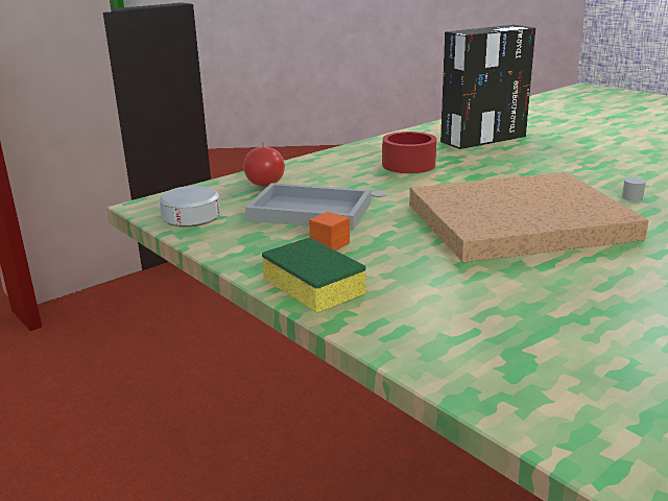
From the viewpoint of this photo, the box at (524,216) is 0.9 m away.
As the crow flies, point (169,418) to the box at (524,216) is 1.3 m.
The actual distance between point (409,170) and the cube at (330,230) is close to 0.3 m.
